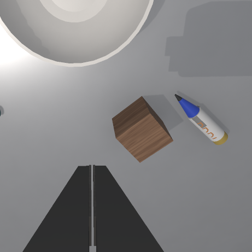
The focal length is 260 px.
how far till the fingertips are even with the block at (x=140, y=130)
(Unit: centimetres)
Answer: 12.0
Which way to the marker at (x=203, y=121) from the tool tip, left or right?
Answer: right
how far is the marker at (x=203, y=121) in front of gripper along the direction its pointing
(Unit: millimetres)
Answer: 146
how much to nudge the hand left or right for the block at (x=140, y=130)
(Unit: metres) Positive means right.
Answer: 0.048
